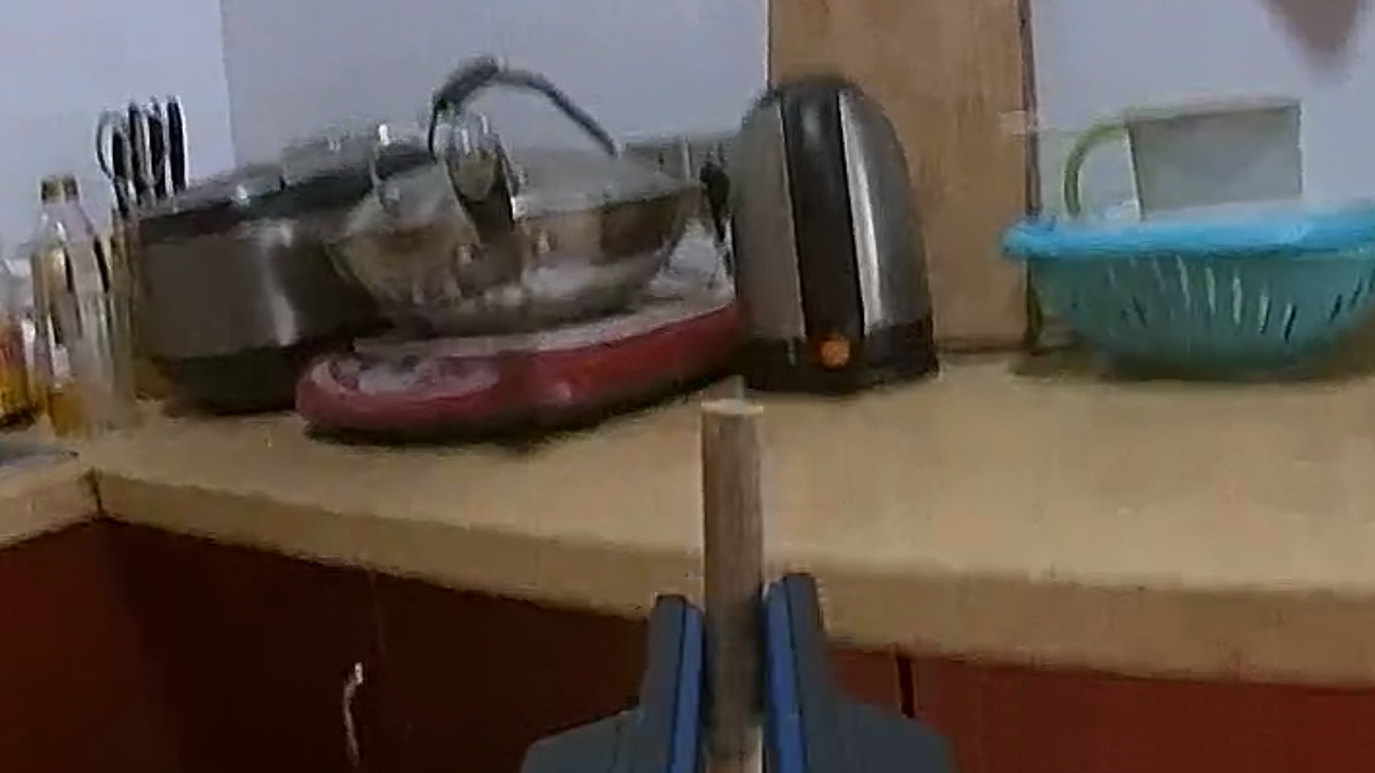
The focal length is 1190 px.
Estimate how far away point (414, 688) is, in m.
0.711
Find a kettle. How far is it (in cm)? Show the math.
Location: (818, 175)
Edges: (733, 241), (919, 226)
Size in pixels = √((919 − 733)² + (241 − 226)²) = 187 px
Real size ≈ 13.6 cm
Depth = focal length × real size ÷ size in pixels = 1190 × 13.6 ÷ 187 = 86.5 cm
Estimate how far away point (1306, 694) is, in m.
0.417
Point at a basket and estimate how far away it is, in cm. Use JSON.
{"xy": [1154, 290], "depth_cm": 72.4}
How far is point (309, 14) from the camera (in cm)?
150.2
